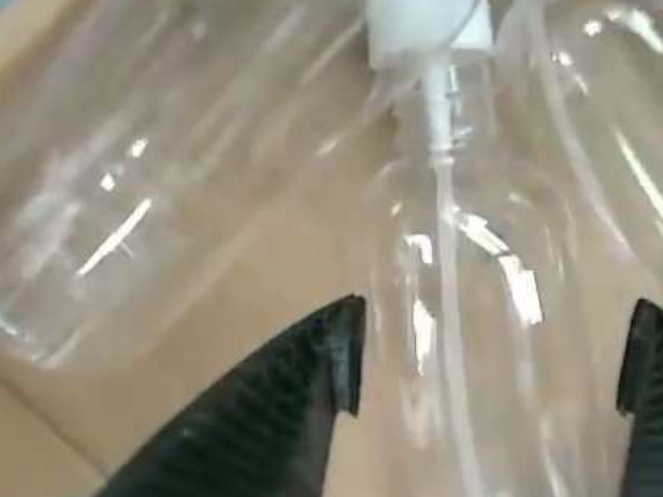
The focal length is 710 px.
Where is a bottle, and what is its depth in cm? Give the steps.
Pixel: (480, 382)
Edges: (368, 269), (568, 246)
Size in the image = √((568 - 368)² + (269 - 246)²) = 201 px
Physical size ≈ 4.4 cm
Distance from the camera = focal length · physical size / size in the image = 710 · 4.4 / 201 = 15.5 cm
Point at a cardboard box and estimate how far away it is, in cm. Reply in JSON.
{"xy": [11, 442], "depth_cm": 14.2}
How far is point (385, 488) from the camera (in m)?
0.157
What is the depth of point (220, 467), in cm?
8.5
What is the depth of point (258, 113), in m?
0.147
